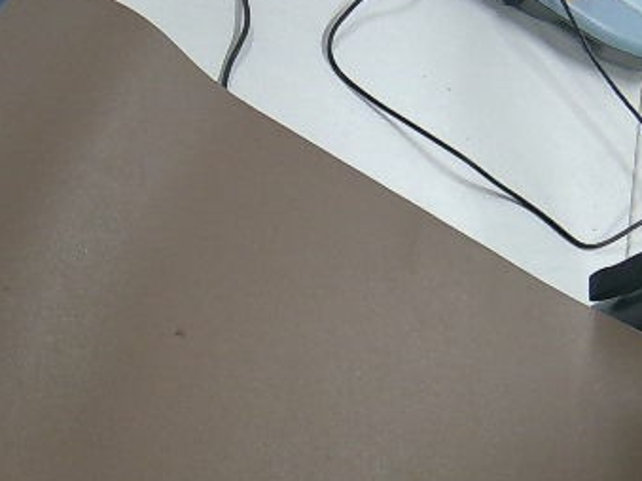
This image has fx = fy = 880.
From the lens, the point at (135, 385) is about 11.8 inches away.
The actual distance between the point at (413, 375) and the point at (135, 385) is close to 4.6 inches.
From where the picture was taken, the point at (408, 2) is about 26.1 inches away.
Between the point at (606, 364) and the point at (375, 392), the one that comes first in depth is the point at (375, 392).
